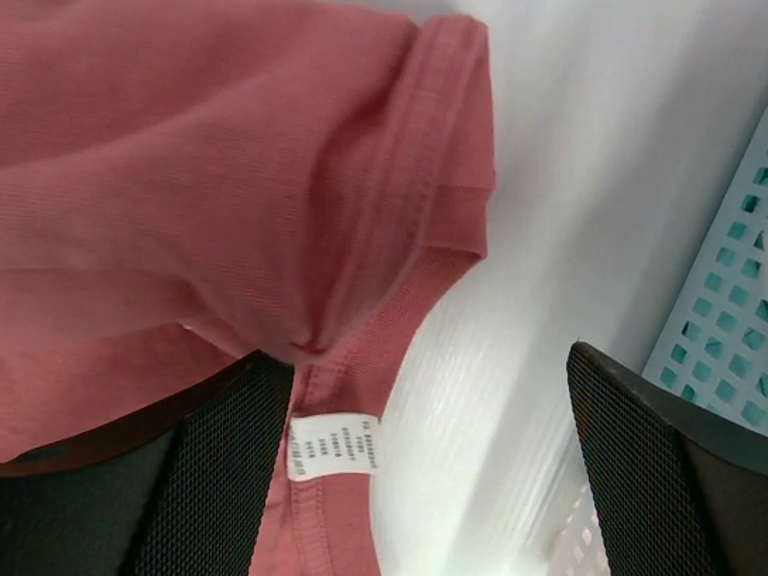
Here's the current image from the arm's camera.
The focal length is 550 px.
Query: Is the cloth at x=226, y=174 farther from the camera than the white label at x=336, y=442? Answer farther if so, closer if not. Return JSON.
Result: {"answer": "closer"}
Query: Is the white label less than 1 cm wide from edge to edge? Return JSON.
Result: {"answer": false}
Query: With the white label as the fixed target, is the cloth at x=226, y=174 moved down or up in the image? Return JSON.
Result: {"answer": "down"}
